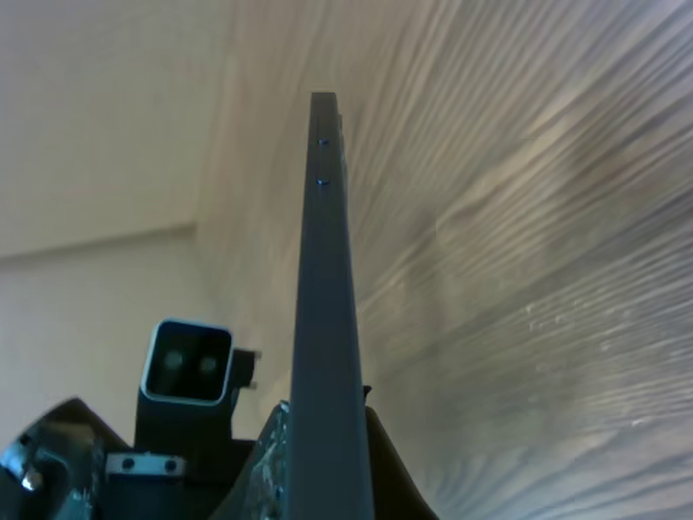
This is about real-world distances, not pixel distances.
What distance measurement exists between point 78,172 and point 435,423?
2.009 feet

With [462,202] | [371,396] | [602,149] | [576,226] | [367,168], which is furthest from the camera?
[371,396]

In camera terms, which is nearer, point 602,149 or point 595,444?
point 602,149

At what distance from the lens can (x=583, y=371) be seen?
0.873 feet

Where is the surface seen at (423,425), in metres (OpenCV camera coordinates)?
(0.068, 0.146, 0.416)

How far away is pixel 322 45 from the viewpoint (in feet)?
1.347

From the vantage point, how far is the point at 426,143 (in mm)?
330

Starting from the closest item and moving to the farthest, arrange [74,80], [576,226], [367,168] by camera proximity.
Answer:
[576,226]
[367,168]
[74,80]

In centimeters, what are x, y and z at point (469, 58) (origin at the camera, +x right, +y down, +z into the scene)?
(7.4, -12.1, 28.0)

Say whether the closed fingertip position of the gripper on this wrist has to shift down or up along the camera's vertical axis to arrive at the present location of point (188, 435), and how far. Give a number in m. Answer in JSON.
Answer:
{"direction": "down", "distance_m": 0.055}

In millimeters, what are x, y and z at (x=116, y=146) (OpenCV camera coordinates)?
(-333, -164, 669)

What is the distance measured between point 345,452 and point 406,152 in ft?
1.022

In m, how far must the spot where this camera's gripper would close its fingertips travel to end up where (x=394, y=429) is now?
0.392

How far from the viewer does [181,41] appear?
1.828 feet

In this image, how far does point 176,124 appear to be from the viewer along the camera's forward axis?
0.679 m

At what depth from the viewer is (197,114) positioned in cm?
67.7

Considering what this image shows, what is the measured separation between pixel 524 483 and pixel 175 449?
0.237 metres

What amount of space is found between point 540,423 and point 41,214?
76.7 cm

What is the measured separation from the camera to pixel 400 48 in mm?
329

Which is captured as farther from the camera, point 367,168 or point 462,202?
point 367,168

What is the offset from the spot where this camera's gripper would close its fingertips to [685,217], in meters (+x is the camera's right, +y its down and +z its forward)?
(0.149, -0.053, 0.110)

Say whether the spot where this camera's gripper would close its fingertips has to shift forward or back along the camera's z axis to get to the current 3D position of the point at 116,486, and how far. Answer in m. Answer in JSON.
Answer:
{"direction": "forward", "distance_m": 0.123}

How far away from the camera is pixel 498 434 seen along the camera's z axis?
337 millimetres

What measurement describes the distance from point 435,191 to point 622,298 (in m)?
0.140

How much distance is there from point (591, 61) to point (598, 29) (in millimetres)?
14

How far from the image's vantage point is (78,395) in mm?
802

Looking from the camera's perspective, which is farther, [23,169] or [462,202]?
[23,169]
